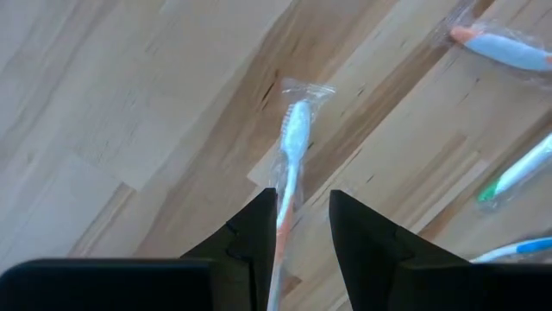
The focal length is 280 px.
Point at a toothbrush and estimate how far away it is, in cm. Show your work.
Pixel: (504, 50)
Opposite edges: (497, 61), (505, 37)
Size in pixels = sqrt((505 - 497)^2 + (61 - 37)^2) = 25 px
Real size: about 1.4 cm
Depth = focal length * real size / size in pixels = 280 * 1.4 / 25 = 15.7 cm
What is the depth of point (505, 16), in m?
0.164
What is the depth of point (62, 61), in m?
0.138
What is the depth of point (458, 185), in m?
0.199
